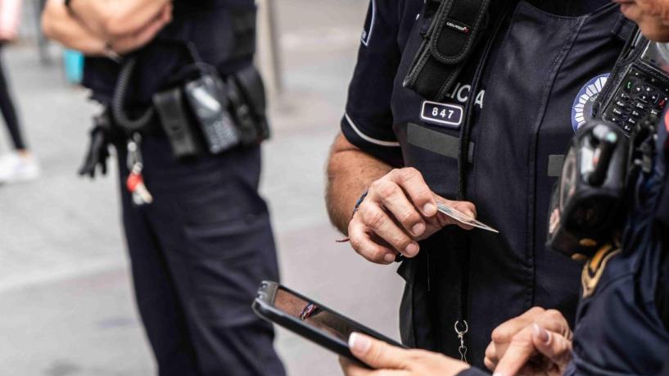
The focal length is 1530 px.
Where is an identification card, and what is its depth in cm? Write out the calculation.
Pixel: (462, 216)
Edges: (435, 201), (499, 233)
Span in pixels = √((499 − 435)² + (233 − 201)²) = 72 px
True span ≈ 7.1 cm
Distance from the camera = focal length × true span ÷ span in pixels = 1530 × 7.1 ÷ 72 = 150.9 cm
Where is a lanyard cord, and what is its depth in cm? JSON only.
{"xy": [460, 194], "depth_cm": 159.0}
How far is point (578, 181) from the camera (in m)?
1.27
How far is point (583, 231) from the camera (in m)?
1.29
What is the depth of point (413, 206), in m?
1.55
